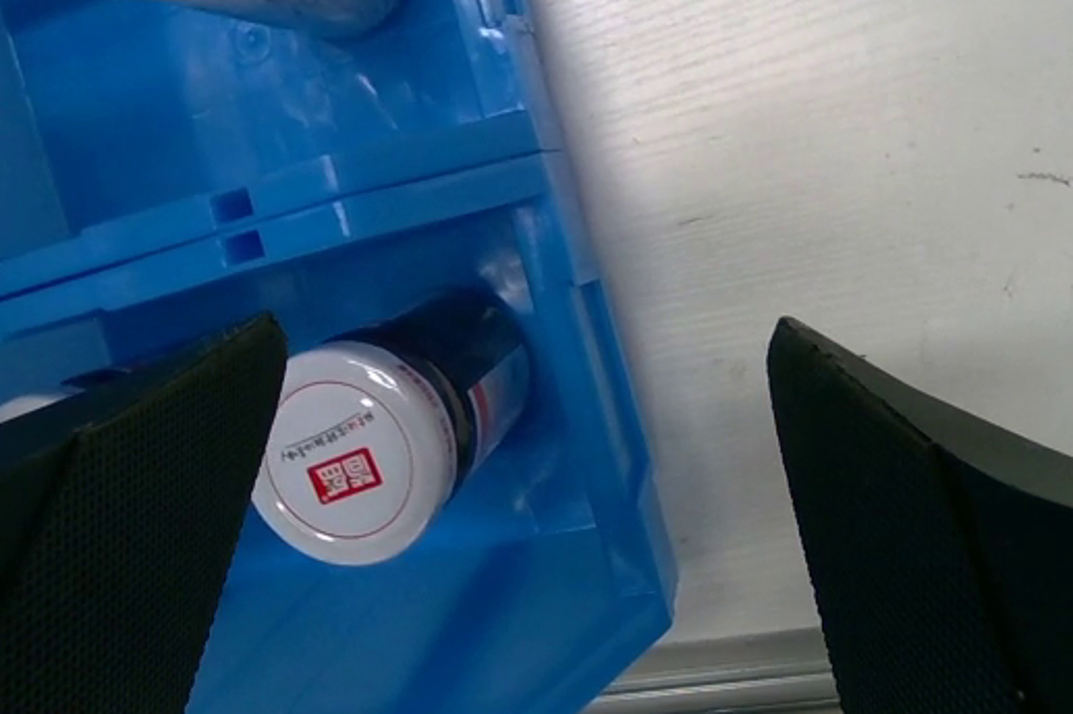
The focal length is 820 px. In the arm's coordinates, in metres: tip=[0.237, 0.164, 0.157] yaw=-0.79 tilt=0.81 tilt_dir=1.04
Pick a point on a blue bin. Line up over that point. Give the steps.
Blue bin: pixel (131, 173)
Where the gripper would land: (646, 248)
Gap right in the image ≈ -0.213 m
Gap up in the image ≈ 0.024 m
Image right, in the arm's axes = (cos(yaw), sin(yaw)) = (cos(-0.79), sin(-0.79)) = (0.704, -0.710)
Image up, in the arm's axes = (-sin(yaw), cos(yaw)) = (0.710, 0.704)
Move = gap right × image right + gap up × image up = -0.213 × (0.704, -0.710) + 0.024 × (0.710, 0.704) = (-0.133, 0.168) m
Target = tip + move = (0.237, 0.164) + (-0.133, 0.168) = (0.104, 0.332) m
Distance to move = √((-0.133)² + 0.168²) = 0.214 m
Lined up before moving (within 0.02 m)? 0.214 ≥ 0.02, so no
